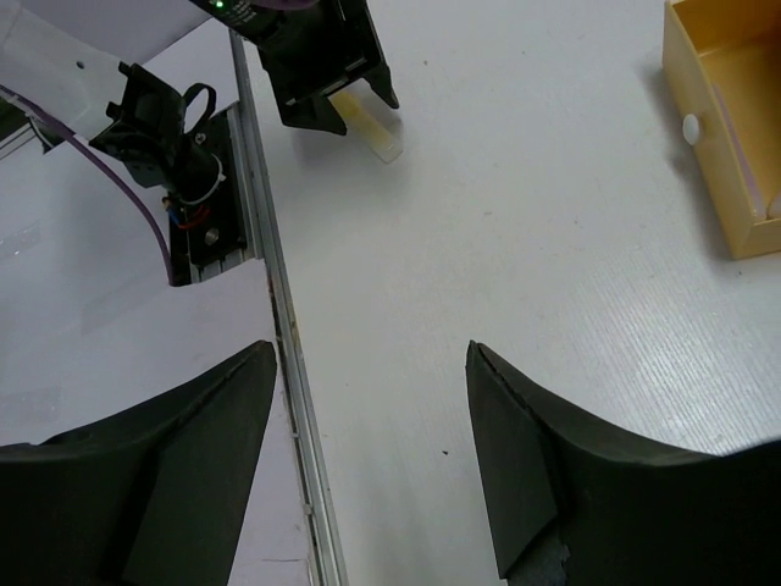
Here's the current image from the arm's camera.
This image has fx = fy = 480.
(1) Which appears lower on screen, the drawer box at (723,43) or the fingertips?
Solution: The fingertips.
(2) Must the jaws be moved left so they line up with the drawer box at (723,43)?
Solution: No.
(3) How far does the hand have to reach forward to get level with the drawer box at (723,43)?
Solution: Around 12.3 in.
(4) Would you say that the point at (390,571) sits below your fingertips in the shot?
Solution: Yes.
